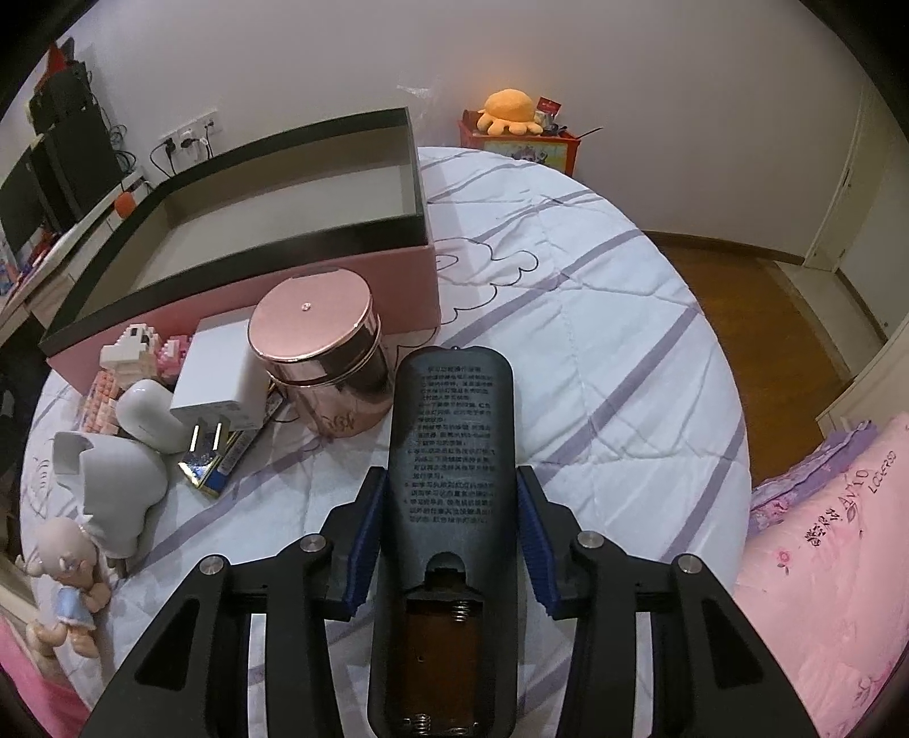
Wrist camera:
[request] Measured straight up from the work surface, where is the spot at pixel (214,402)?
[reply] It's 29 mm up.
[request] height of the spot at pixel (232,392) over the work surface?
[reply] Its height is 29 mm.
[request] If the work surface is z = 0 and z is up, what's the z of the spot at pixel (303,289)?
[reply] It's 45 mm up.
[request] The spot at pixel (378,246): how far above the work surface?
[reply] It's 44 mm up.
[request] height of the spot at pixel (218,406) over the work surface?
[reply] Its height is 27 mm.
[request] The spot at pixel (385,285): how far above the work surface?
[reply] It's 26 mm up.
